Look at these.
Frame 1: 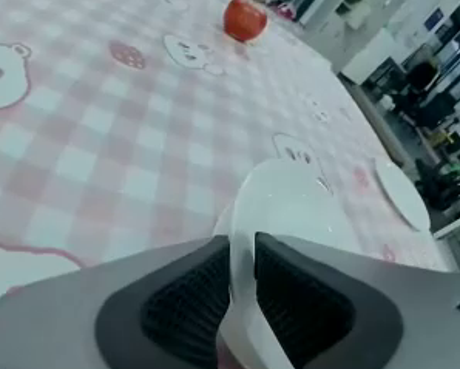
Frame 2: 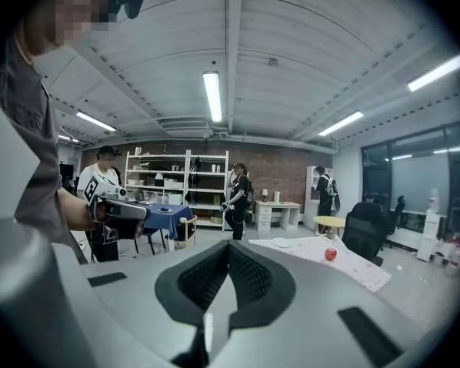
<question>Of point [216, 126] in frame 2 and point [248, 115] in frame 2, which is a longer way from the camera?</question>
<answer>point [216, 126] in frame 2</answer>
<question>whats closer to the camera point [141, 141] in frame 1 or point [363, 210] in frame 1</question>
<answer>point [141, 141] in frame 1</answer>
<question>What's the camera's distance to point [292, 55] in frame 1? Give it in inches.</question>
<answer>19.8 inches</answer>
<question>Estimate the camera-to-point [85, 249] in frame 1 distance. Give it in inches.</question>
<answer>4.6 inches</answer>
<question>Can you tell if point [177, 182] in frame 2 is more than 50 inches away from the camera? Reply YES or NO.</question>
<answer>YES</answer>
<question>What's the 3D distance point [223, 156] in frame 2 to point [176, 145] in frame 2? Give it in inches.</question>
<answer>72.0 inches</answer>
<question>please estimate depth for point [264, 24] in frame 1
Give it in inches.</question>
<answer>13.7 inches</answer>
